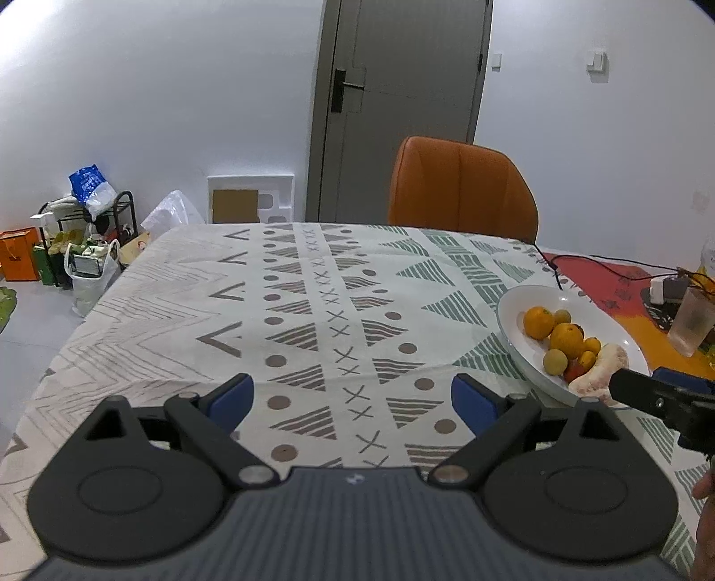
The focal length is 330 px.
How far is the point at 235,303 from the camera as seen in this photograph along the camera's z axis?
334mm

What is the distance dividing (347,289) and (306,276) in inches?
2.16

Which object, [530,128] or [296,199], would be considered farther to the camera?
[296,199]

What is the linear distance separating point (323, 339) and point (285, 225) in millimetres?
289

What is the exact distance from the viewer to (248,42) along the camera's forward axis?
116.9 cm

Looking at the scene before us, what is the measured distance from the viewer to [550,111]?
99.8 centimetres

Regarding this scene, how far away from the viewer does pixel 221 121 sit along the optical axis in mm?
1369

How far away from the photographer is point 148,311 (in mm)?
303

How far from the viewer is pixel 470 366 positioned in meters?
0.29

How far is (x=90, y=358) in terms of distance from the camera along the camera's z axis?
23.4cm

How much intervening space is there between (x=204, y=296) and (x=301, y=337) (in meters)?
0.13

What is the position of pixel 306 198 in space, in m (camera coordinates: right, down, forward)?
(-0.249, -0.517, 1.656)

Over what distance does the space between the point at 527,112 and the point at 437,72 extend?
0.54m

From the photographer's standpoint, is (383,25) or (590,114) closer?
(590,114)

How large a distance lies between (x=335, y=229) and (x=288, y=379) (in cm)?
32.7

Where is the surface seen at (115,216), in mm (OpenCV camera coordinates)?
(-1180, -408, 1294)

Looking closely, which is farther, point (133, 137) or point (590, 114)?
point (133, 137)

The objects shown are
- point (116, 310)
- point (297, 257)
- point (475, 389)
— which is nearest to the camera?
point (475, 389)

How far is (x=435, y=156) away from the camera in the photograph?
766mm

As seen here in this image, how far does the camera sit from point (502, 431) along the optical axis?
7.4cm

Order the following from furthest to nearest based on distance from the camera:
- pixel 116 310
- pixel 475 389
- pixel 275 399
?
pixel 116 310 > pixel 275 399 > pixel 475 389

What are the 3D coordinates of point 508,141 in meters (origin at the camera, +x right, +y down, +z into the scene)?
(0.721, -0.737, 1.313)

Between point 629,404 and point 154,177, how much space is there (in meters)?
1.90
